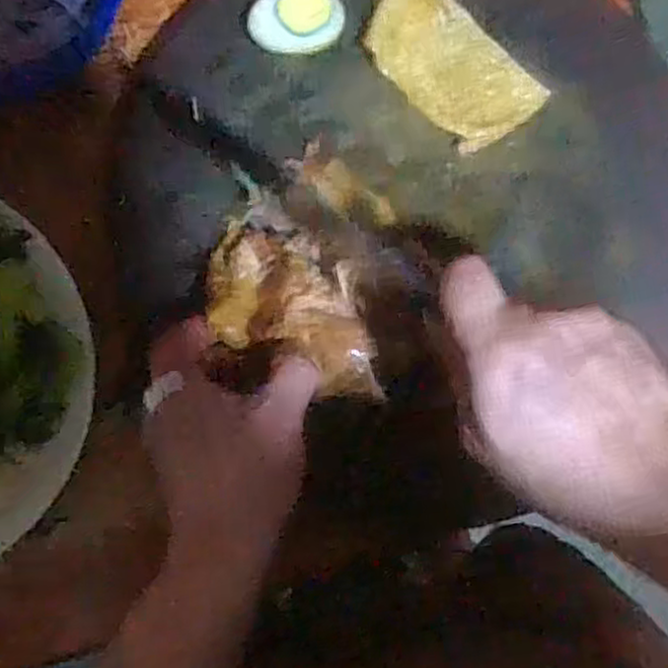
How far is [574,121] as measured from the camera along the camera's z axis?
17.77 inches

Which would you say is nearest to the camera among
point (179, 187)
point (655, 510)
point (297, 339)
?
point (655, 510)

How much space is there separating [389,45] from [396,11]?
20 millimetres

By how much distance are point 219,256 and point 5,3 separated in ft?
0.69

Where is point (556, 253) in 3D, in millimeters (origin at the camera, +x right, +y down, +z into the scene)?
(134, -49, 445)

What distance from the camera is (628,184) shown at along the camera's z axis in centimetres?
46.0

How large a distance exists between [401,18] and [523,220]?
0.14 meters

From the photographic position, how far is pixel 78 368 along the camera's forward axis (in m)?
0.44

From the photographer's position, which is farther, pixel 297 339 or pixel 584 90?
pixel 584 90

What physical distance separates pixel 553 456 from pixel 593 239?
0.22 metres

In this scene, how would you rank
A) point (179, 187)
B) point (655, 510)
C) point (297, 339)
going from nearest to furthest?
point (655, 510) → point (297, 339) → point (179, 187)

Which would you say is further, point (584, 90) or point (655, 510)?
point (584, 90)

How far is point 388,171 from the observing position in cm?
44.6

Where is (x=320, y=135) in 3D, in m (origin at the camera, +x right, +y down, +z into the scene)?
(-0.008, -0.120, 0.443)

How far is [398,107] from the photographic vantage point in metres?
0.45

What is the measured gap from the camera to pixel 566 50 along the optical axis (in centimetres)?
45.4

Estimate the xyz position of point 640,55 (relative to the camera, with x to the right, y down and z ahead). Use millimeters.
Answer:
(191, -173, 455)

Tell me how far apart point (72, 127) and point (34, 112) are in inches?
1.03

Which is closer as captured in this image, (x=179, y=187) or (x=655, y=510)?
(x=655, y=510)

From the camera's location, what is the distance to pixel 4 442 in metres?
0.44

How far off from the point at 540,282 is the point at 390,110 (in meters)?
0.14

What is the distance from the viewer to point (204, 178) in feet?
1.45

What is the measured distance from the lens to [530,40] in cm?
45.6
